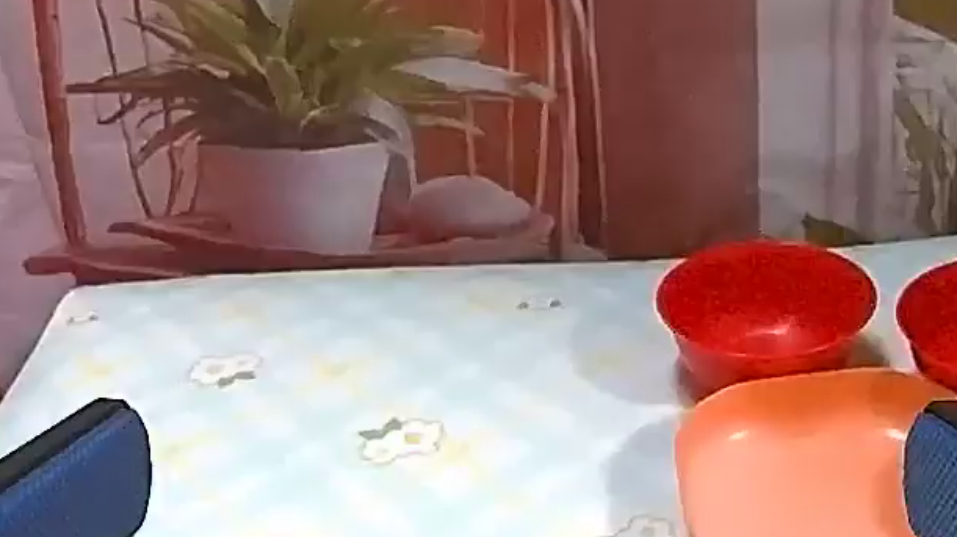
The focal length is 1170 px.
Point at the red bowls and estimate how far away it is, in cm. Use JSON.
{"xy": [765, 307], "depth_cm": 63.8}
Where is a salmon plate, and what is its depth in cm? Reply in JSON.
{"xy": [804, 486], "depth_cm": 52.1}
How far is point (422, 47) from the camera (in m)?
0.791
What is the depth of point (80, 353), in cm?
70.0
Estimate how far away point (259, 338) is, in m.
0.703
